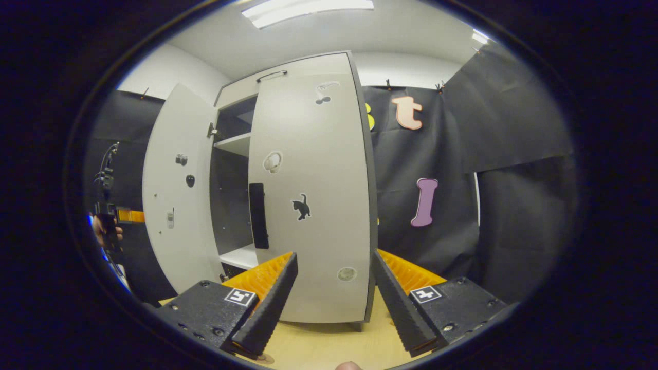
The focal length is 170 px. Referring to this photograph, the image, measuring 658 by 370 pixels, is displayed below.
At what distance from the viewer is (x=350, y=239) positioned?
0.335 metres

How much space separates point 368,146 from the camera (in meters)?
0.341

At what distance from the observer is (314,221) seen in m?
0.346

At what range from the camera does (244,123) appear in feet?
1.974

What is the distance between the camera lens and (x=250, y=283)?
0.084m

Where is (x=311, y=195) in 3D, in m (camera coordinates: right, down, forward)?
(-0.040, 0.017, 0.348)

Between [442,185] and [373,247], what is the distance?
29.37 inches

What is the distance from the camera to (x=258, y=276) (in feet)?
0.314

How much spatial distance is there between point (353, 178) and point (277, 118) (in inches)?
10.13

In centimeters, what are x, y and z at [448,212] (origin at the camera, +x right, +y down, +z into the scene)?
(70.7, 16.1, 78.3)

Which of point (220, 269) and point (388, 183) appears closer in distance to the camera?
point (220, 269)

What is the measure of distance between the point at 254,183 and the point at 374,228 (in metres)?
0.297

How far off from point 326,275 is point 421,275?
310 millimetres

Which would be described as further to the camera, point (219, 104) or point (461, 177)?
point (461, 177)

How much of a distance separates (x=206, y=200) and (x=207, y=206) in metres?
0.021

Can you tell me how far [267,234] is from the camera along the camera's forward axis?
357 mm

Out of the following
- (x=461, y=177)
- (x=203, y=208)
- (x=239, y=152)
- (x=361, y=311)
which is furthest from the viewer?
(x=461, y=177)

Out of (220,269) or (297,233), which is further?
(220,269)

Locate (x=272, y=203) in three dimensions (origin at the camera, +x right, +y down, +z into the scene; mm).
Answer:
(-133, 38, 360)

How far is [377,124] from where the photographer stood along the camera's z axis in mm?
894

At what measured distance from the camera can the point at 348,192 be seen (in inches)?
13.39

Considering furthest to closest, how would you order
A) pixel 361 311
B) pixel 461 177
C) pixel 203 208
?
pixel 461 177, pixel 203 208, pixel 361 311

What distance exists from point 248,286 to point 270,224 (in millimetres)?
294
